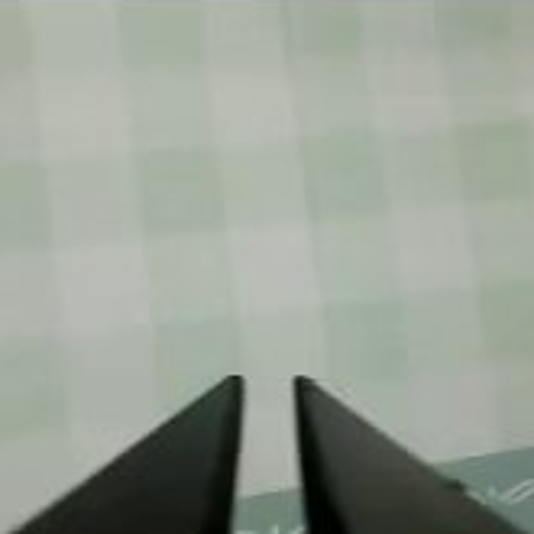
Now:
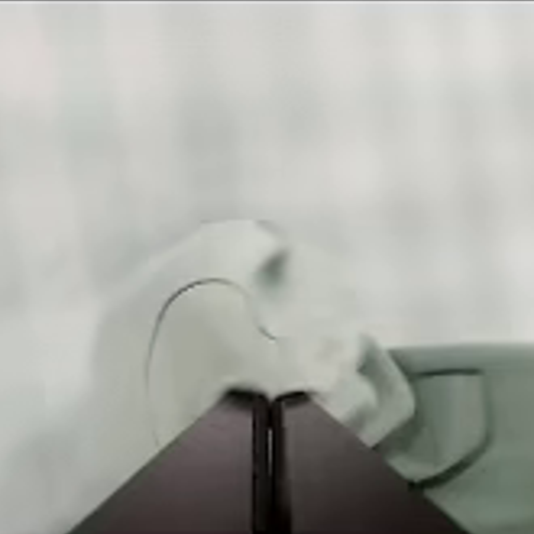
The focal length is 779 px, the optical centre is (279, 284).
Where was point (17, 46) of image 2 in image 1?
out of view
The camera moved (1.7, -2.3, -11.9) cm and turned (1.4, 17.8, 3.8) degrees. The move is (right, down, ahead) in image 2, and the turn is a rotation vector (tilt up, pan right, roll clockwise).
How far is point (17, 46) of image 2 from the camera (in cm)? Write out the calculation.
In image 1: out of view, so can't triangulate
Depth by eye: about 44.3 cm
